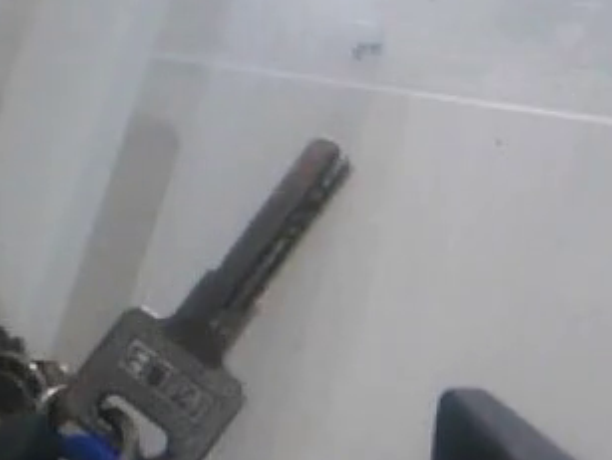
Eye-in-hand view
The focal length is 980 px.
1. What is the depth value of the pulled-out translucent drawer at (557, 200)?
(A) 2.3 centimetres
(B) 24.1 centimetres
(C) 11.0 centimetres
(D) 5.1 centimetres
B
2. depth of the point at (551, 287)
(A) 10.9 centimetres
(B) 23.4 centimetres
B
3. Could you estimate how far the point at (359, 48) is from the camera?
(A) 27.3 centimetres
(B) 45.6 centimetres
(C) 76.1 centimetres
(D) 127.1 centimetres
A
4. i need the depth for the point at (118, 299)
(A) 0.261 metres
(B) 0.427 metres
A
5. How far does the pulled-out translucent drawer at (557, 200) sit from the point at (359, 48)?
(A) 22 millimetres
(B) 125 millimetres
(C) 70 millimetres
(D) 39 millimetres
C
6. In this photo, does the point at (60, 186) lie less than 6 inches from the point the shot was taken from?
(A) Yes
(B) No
B
